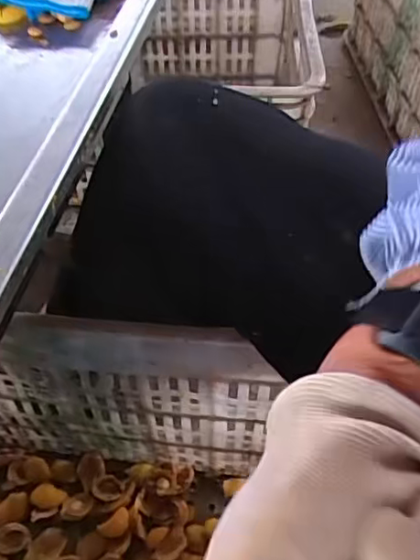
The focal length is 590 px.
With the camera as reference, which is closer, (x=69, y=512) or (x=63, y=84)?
(x=63, y=84)

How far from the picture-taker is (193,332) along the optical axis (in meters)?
0.47

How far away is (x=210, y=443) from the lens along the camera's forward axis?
23.82 inches

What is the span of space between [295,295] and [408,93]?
0.78 meters

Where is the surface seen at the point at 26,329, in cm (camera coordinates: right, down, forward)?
(-15.0, 4.1, 47.8)

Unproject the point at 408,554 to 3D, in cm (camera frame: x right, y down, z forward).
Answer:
(5.9, 8.2, 17.5)

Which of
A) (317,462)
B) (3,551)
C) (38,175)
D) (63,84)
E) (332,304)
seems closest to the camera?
(317,462)

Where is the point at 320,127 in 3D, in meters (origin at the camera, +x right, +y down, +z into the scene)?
(0.205, -0.282, 1.116)

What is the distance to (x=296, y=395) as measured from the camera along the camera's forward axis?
21.5 centimetres

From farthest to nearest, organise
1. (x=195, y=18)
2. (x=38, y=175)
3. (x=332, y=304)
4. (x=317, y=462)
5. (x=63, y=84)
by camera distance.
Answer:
(x=195, y=18) > (x=63, y=84) > (x=332, y=304) > (x=38, y=175) > (x=317, y=462)

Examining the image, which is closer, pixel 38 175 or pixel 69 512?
pixel 38 175

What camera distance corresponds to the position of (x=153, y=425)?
587 millimetres

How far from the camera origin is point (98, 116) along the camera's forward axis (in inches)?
13.99

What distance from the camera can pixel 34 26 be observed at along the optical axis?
0.52m

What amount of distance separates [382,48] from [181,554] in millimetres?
974

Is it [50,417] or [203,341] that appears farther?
[50,417]

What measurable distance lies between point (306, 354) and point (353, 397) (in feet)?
0.57

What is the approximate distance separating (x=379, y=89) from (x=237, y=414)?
32.75 inches

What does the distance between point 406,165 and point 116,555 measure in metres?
0.49

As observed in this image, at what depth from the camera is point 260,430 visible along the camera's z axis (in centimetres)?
57.8

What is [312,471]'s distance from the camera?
0.620 ft

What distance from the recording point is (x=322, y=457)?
19.4 centimetres

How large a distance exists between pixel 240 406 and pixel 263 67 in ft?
2.46
